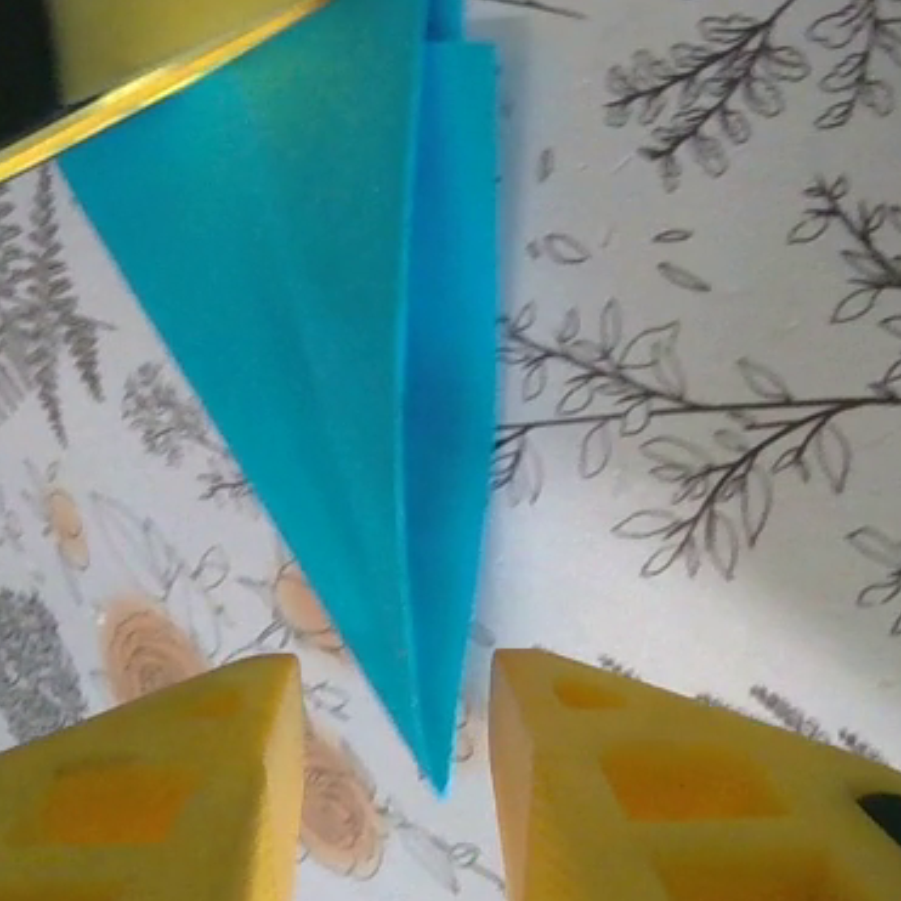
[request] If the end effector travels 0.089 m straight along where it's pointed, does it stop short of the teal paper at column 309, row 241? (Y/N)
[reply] N
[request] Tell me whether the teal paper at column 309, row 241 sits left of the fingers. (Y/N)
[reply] Y
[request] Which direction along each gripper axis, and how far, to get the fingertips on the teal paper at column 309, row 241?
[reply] left by 0.011 m, up by 0.029 m, forward by 0.054 m
